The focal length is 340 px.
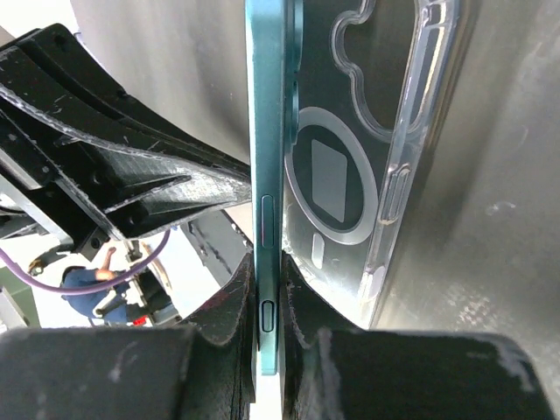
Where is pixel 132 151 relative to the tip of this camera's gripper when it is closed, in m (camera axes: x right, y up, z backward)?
(-0.063, 0.048, -0.005)

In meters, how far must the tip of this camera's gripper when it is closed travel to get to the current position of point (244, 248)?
0.105

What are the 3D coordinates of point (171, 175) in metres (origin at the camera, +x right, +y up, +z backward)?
(-0.053, 0.018, -0.169)

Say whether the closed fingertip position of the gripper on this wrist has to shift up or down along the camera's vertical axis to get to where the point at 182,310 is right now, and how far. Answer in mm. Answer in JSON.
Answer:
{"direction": "down", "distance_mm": 185}

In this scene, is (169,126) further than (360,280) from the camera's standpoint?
Yes

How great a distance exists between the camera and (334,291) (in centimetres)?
16.9

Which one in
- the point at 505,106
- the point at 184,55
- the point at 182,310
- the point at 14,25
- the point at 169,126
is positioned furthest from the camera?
the point at 182,310

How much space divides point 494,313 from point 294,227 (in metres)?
0.100

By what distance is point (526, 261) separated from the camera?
83 mm

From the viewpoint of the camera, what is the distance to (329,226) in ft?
0.495

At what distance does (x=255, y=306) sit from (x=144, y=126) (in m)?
0.118

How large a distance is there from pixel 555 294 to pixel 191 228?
30.7 centimetres

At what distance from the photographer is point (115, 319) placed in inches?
104.71

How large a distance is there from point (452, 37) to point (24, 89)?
6.02 inches

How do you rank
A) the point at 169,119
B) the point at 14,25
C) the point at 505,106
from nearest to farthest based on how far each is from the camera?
the point at 505,106 → the point at 169,119 → the point at 14,25

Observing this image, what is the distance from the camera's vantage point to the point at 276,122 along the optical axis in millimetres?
73

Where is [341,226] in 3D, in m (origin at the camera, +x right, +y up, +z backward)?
(0.026, -0.005, -0.143)

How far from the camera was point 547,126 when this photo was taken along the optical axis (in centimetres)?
6.9

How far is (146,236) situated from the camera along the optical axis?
188 millimetres

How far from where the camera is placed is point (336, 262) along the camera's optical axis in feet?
0.517

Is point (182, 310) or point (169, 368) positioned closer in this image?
point (169, 368)

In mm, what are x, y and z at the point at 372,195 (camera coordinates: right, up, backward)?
(32, 6, -120)

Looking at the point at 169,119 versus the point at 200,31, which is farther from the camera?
the point at 169,119

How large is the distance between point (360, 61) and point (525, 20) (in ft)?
0.144

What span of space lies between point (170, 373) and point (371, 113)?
0.095m

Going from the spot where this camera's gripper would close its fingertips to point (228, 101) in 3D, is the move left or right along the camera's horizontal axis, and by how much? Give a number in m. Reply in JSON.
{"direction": "left", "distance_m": 0.024}

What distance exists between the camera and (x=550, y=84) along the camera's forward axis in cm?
6.6
